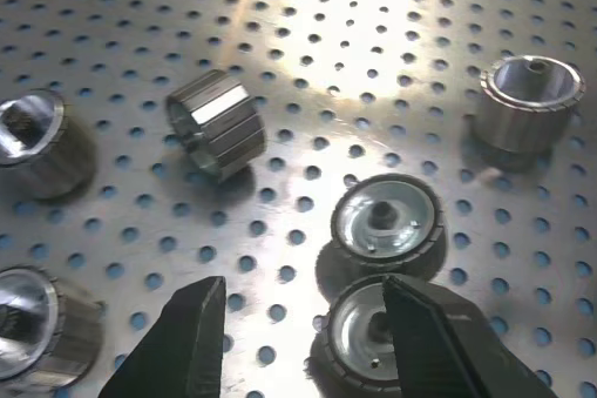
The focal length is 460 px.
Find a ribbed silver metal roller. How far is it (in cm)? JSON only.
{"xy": [217, 125], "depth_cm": 15.6}
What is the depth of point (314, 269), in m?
0.165
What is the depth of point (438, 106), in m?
0.197
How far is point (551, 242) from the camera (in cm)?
16.6
